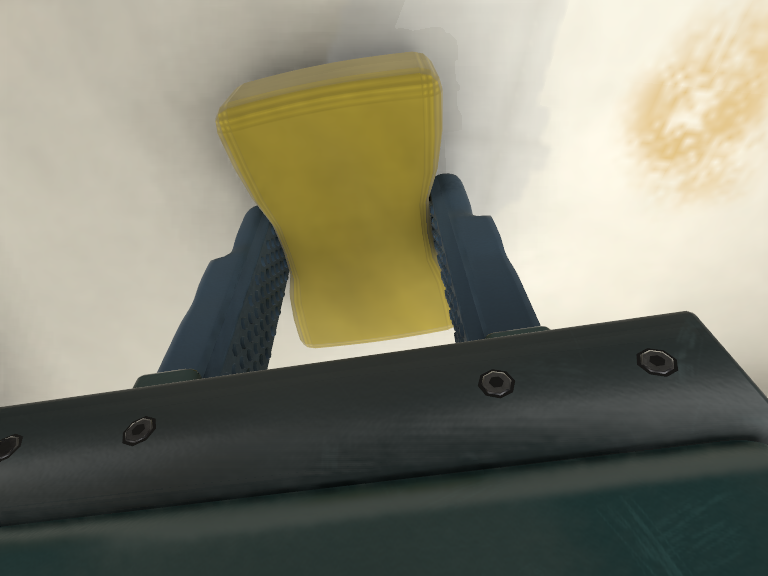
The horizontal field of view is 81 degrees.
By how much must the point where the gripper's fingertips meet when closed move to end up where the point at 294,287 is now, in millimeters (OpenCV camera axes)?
(-20, 24, -3)

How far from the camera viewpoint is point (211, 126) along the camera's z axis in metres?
0.15

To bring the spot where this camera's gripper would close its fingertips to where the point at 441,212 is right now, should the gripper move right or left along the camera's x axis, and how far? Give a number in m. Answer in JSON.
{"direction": "right", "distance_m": 0.025}

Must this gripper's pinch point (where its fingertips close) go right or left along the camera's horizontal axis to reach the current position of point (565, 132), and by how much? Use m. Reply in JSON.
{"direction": "right", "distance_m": 0.071}

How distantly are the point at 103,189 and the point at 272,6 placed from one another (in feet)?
0.29

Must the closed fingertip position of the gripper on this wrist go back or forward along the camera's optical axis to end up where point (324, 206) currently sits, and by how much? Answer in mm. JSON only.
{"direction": "back", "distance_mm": 22}

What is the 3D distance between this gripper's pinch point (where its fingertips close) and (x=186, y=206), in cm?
6.5

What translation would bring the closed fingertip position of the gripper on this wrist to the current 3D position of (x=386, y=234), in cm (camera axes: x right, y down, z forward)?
(1.0, 0.8, -1.6)

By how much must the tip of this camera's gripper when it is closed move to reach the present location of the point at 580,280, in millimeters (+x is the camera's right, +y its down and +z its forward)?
(93, 21, 43)

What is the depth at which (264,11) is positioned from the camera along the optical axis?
128 millimetres

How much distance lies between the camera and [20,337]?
0.20 meters

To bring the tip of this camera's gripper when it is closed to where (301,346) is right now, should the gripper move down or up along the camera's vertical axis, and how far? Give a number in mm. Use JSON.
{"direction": "down", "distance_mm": 51}

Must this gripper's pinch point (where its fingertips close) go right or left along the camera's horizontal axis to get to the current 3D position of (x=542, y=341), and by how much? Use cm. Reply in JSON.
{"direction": "right", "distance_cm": 3.2}

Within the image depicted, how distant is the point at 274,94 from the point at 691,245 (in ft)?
0.56

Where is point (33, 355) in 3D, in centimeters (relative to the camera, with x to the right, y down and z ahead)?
(-16.2, 3.1, 20.9)

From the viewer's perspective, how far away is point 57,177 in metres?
0.16

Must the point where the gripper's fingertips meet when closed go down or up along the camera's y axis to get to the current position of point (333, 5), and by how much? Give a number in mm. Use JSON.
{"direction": "up", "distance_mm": 56}

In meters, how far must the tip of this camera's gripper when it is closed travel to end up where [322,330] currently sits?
0.04

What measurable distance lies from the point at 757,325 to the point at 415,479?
237mm

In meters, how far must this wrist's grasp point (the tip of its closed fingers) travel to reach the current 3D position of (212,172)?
0.05
